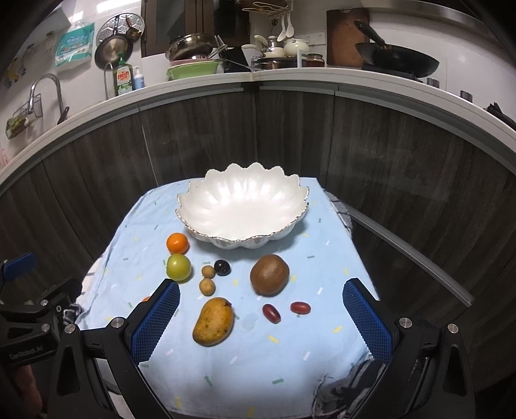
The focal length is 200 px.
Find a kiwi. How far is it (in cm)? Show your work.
Pixel: (269, 275)
Edges: (254, 290), (284, 261)
Span in the image = √((284 - 254)² + (290 - 261)²) = 42 px
Physical span ≈ 6.3 cm
Distance = focal length × physical span / span in the image = 200 × 6.3 / 42 = 30.0 cm
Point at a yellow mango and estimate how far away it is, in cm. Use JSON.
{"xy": [213, 321], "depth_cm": 23.2}
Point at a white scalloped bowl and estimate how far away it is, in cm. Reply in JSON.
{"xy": [242, 206], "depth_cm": 47.6}
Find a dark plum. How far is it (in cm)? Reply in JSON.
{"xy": [223, 267], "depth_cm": 32.2}
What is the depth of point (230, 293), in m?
0.30
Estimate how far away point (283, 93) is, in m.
0.56
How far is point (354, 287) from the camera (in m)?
0.09
